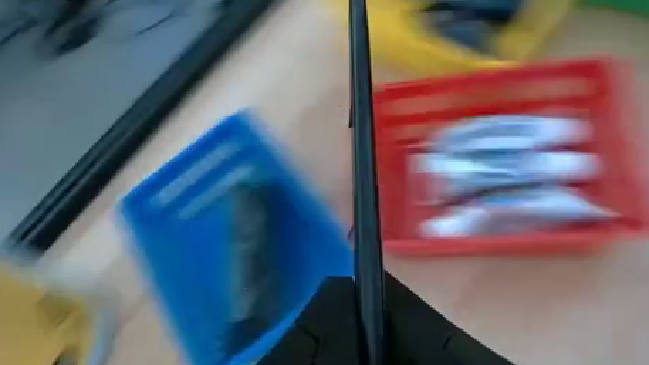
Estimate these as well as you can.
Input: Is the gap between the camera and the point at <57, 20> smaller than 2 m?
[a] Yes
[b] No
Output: [a] Yes
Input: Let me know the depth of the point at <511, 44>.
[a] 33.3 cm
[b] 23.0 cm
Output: [a] 33.3 cm
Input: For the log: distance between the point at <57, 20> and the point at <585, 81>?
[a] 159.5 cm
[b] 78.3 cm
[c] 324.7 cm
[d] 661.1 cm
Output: [a] 159.5 cm
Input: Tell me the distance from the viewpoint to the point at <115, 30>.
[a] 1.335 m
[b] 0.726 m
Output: [a] 1.335 m
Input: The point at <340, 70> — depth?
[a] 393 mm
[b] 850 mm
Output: [a] 393 mm
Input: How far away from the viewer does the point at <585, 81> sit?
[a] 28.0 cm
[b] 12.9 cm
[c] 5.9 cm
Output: [a] 28.0 cm
